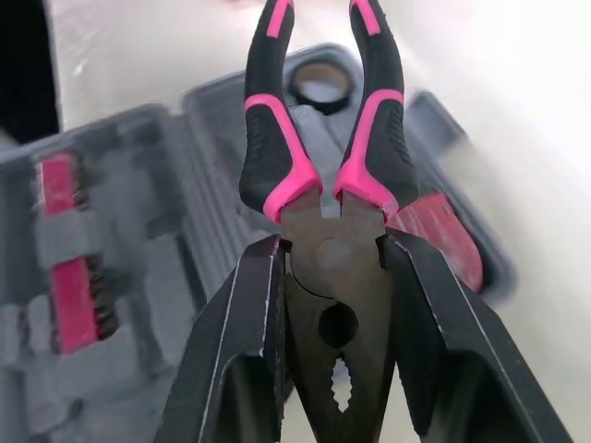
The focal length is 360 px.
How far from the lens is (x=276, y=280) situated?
0.071 metres

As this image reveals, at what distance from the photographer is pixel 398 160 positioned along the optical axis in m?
0.091

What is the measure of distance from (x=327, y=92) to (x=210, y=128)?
7.6 cm

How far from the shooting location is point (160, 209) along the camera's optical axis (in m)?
0.200

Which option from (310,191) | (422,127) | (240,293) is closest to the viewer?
(240,293)

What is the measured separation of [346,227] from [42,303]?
167mm

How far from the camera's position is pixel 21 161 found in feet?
0.728

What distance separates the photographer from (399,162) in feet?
0.298

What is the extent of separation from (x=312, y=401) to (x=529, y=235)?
167mm

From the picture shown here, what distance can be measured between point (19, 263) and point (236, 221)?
11.8 centimetres

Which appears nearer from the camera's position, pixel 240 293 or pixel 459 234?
pixel 240 293

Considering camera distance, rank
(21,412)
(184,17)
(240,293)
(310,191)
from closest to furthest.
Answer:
1. (240,293)
2. (310,191)
3. (21,412)
4. (184,17)

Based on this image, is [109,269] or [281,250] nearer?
[281,250]

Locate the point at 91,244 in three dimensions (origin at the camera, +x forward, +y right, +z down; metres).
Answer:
(0.190, -0.107, 0.011)

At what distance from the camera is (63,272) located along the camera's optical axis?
0.178m

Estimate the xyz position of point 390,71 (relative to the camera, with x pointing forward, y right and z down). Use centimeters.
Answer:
(10.2, 2.7, -4.3)

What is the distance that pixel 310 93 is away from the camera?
0.748 feet

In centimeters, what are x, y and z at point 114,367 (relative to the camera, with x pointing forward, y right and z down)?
(16.3, -8.2, 6.6)

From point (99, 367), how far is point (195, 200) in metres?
0.092

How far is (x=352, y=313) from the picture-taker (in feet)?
0.260

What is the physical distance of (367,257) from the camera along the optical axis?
0.082 meters

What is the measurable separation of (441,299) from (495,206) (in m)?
0.158
